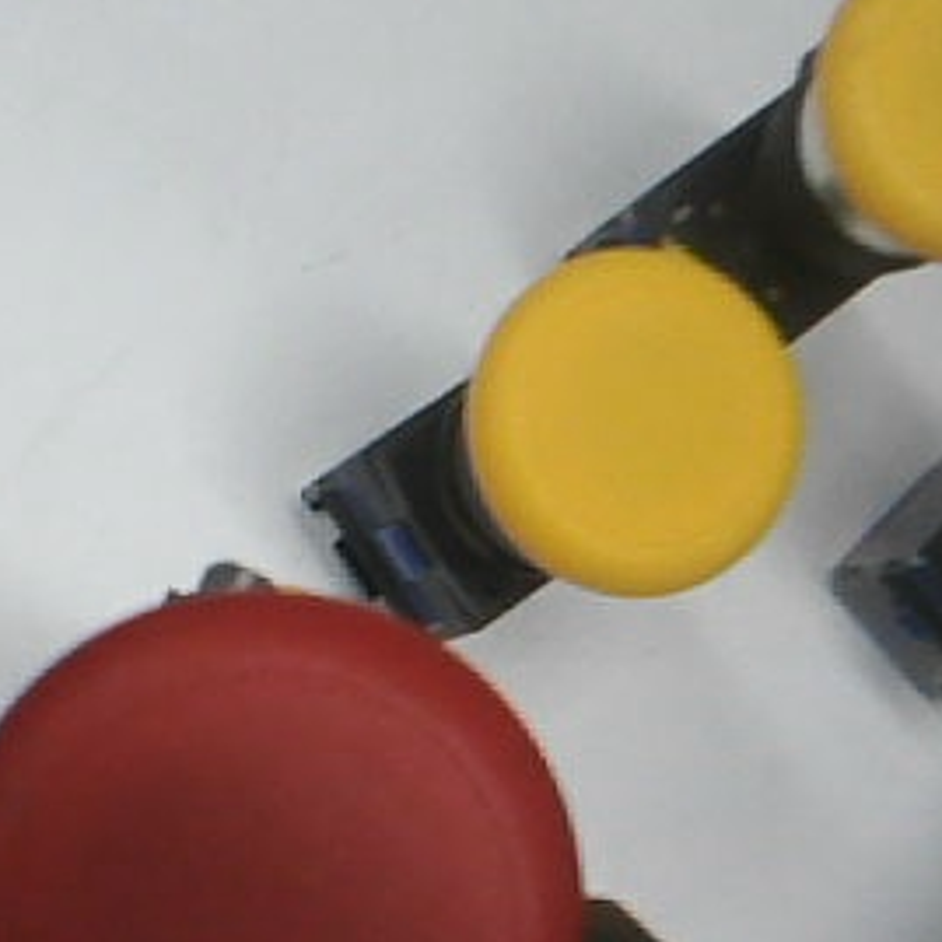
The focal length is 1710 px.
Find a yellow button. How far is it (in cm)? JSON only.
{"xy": [639, 400], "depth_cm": 18.7}
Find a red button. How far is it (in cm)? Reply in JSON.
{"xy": [264, 922], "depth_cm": 10.1}
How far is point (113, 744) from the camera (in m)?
0.102
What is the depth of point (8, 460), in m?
0.250
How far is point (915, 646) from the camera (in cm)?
26.5
